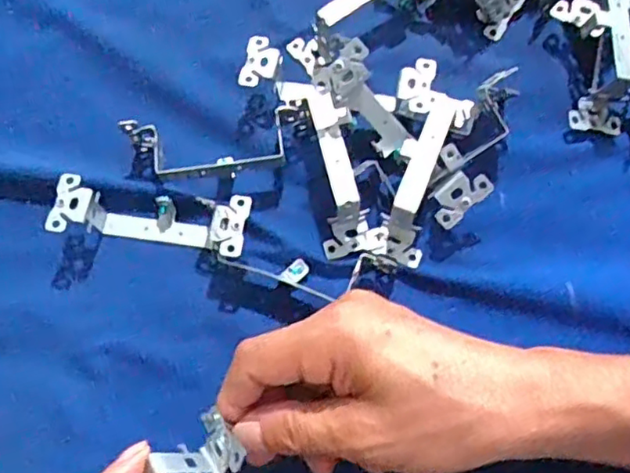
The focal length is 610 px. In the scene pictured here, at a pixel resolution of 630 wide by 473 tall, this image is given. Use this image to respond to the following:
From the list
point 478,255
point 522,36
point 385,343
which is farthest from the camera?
point 522,36

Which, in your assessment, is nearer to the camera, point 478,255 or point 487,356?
point 487,356

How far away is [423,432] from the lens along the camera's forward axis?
0.777 feet

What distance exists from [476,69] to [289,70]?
0.112 m

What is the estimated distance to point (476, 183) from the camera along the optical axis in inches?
12.51

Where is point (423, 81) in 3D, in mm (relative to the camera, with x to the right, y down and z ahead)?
(60, -85, 335)

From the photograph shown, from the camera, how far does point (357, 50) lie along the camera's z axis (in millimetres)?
308

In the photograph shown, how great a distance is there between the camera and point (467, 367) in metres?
0.242

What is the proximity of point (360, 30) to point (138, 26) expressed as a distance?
0.148 m

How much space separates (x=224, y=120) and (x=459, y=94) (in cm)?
14.0

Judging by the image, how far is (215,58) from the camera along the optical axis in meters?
0.384

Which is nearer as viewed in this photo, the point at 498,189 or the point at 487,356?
the point at 487,356

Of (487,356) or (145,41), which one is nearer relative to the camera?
(487,356)

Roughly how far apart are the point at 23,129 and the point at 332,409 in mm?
259

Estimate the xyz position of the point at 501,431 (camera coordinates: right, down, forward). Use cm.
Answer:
(7.2, 7.5, 23.5)

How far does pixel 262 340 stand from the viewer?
0.852 ft

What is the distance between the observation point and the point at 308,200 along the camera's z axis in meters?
0.349

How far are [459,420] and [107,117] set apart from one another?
27.2cm

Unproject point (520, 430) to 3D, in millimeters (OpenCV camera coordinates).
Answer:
(79, 75, 236)

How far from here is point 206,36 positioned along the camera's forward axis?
1.284 feet

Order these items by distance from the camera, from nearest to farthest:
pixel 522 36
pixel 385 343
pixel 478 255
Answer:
1. pixel 385 343
2. pixel 478 255
3. pixel 522 36

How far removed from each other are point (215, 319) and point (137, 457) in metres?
0.100

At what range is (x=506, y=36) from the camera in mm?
368
